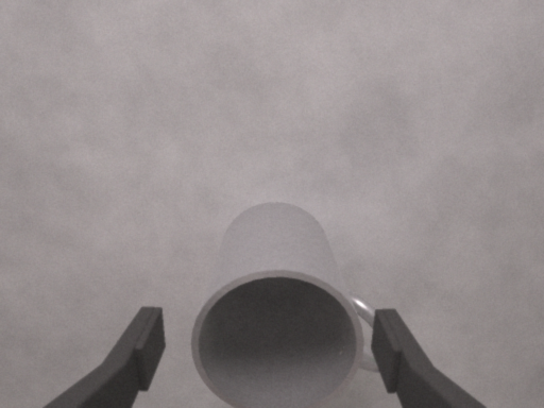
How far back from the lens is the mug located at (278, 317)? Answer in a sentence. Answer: The mug located at (278, 317) lies at roughly 23.2 cm from the camera.
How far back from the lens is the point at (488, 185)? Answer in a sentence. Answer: The point at (488, 185) lies at roughly 23.2 cm from the camera.
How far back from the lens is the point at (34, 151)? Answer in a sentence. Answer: The point at (34, 151) lies at roughly 22.5 cm from the camera.
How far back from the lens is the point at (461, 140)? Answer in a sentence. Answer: The point at (461, 140) lies at roughly 22.4 cm from the camera.
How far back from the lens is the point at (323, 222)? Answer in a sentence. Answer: The point at (323, 222) lies at roughly 23.8 cm from the camera.
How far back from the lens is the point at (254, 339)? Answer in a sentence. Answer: The point at (254, 339) lies at roughly 20.7 cm from the camera.
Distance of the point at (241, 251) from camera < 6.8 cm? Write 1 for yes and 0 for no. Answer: 0
